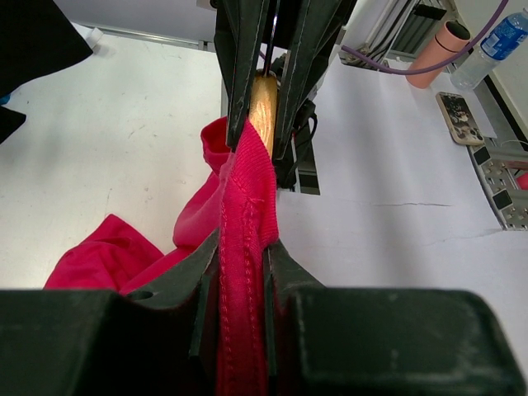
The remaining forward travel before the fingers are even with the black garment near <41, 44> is 23cm.
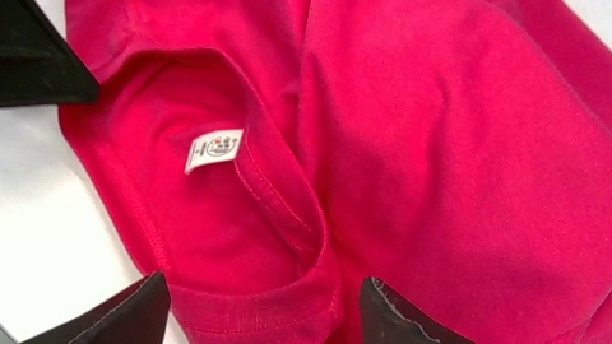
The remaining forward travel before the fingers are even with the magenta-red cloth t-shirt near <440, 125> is 8cm.
